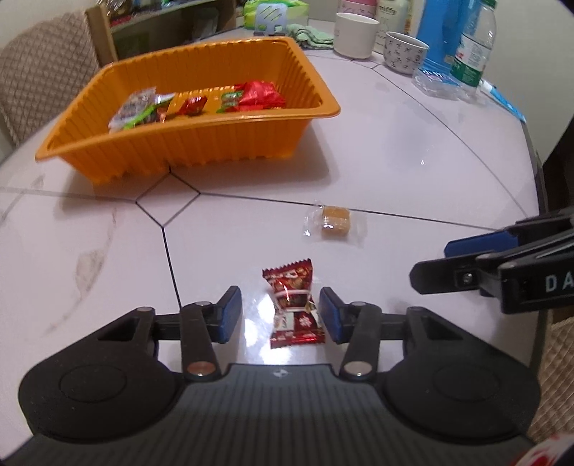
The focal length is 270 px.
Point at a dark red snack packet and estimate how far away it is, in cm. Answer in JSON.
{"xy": [296, 322], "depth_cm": 14.9}
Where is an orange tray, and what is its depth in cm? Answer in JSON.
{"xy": [204, 68], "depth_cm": 30.4}
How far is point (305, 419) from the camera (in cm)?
4.4
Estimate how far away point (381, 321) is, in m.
0.09
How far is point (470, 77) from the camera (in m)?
0.34
